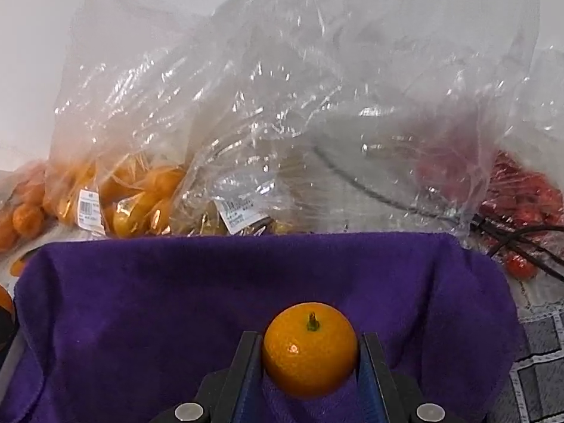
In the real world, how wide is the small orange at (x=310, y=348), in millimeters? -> approx. 29 millimeters
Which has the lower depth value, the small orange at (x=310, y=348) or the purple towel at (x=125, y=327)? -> the small orange
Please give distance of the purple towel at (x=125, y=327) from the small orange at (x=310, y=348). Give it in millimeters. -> approx. 183 millimeters
